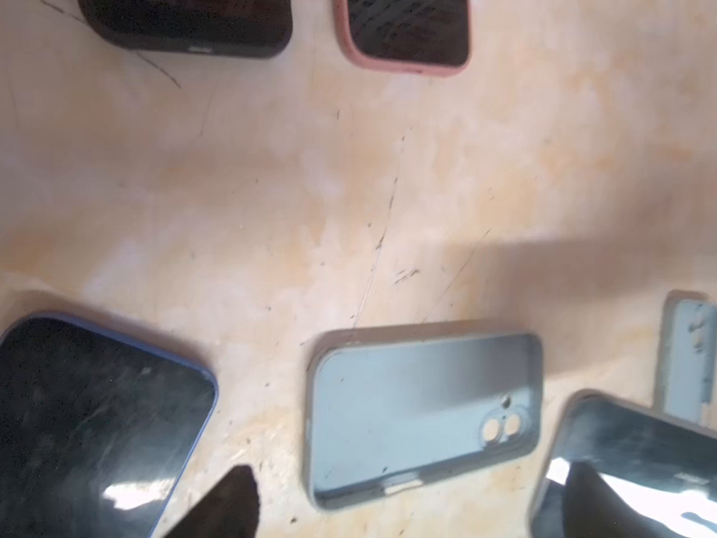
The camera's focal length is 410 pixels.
What sign is the phone's horizontal offset from centre if rightward counts as positive, positive or negative? -> positive
If a marble started at the phone and rolled straight toward the right edge of the photo, would it cross the photo's centre line? -> no
